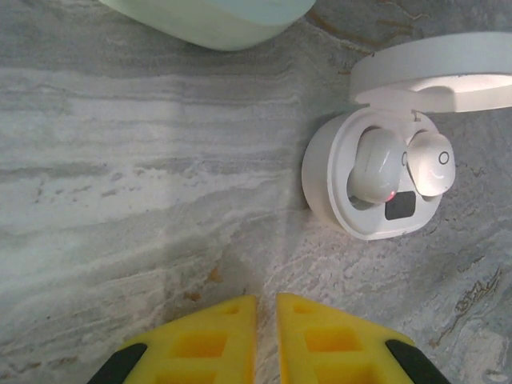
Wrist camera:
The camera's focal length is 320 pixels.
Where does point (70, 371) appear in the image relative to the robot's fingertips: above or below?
In the image, point (70, 371) is below the robot's fingertips.
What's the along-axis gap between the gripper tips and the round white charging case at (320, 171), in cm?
Still 1.5 cm.
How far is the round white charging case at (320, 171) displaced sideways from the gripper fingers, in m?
For the round white charging case at (320, 171): 0.016 m to the right.
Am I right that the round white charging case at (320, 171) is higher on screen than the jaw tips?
Yes.
